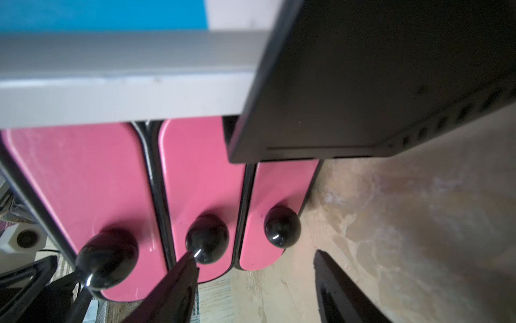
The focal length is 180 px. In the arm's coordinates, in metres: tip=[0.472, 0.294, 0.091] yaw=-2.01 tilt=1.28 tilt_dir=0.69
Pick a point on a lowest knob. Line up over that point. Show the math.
Lowest knob: at (282, 227)
Where the gripper would land: (362, 243)
Gap right in the picture ≈ -0.038 m
Gap up in the picture ≈ 0.000 m
Picture right, in the arm's axes = (cos(yaw), sin(yaw)) = (cos(-2.01), sin(-2.01)) = (-0.425, -0.905)
Picture up, in the arm's axes = (-sin(yaw), cos(yaw)) = (0.905, -0.425)
Move = gap right × picture right + gap up × picture up = -0.038 × (-0.425, -0.905) + 0.000 × (0.905, -0.425) = (0.016, 0.034) m
New position = tip + move = (0.472, 0.294) + (0.016, 0.034) = (0.488, 0.328) m
Length of the move = √(0.016² + 0.034²) = 0.038 m
Already lined up (within 0.02 m)? 0.038 ≥ 0.02, so no
